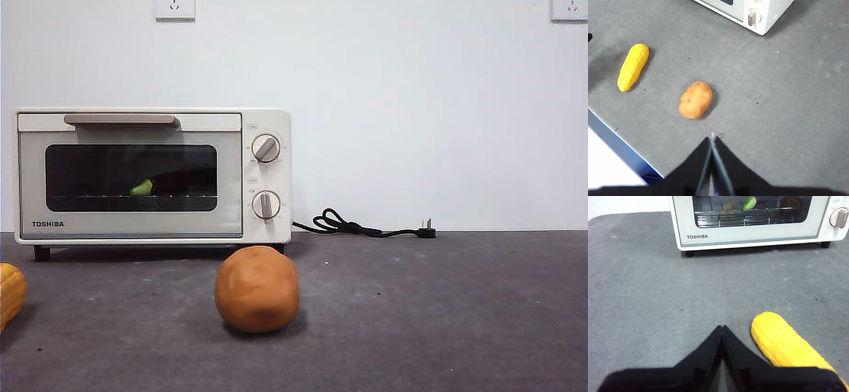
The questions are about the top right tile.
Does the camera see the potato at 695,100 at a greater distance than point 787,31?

No

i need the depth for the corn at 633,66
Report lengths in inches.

The camera sees the corn at 633,66 at a depth of 21.0 inches.

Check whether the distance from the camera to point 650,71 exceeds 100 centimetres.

No

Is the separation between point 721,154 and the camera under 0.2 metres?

Yes

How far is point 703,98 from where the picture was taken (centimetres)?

The camera is separated from point 703,98 by 47.5 centimetres.

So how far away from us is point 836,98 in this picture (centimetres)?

Point 836,98 sits 51.1 centimetres from the camera.

